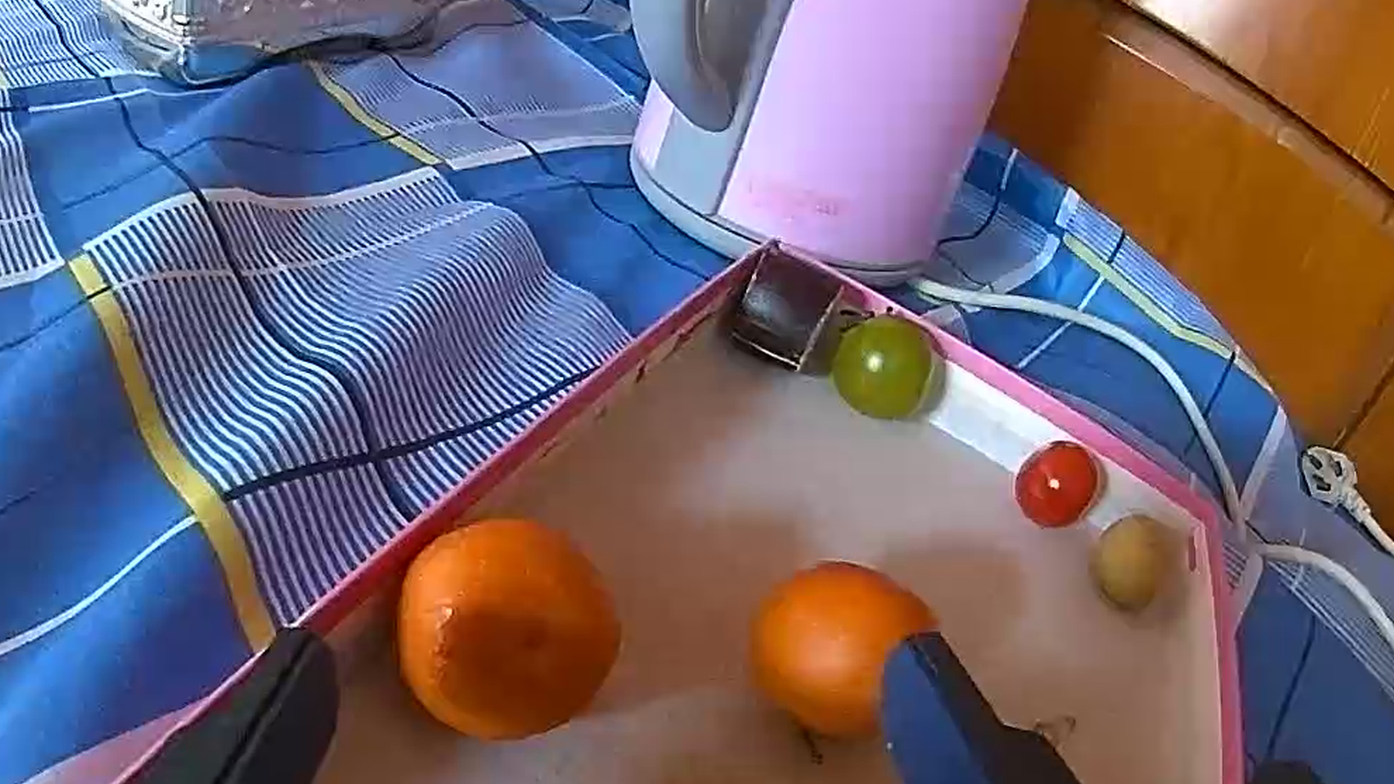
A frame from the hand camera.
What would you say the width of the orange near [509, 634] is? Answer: 3.7 cm
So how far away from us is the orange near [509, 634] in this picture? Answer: About 13.8 cm.
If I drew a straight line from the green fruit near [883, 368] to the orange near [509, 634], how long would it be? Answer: Around 16.7 cm.
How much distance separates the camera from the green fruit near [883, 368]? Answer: Estimated at 26.0 cm.
